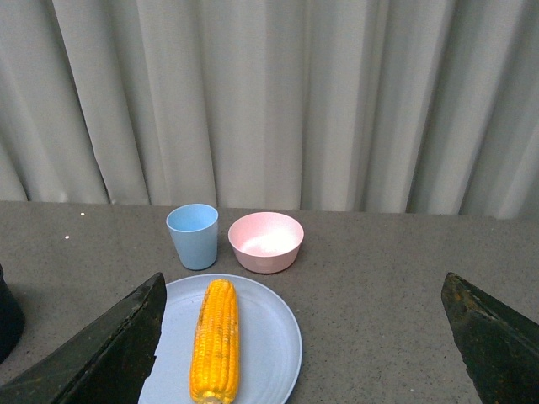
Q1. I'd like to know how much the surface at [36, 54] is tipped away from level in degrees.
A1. 88

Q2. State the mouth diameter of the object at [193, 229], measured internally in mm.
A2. 69

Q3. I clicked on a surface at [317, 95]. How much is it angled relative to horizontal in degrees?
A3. 90

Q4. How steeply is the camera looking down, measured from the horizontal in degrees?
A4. 30

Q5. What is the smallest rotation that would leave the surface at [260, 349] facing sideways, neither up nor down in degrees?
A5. 88

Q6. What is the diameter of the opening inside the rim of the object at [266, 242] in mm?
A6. 108

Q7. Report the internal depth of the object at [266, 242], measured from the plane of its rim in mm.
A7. 42

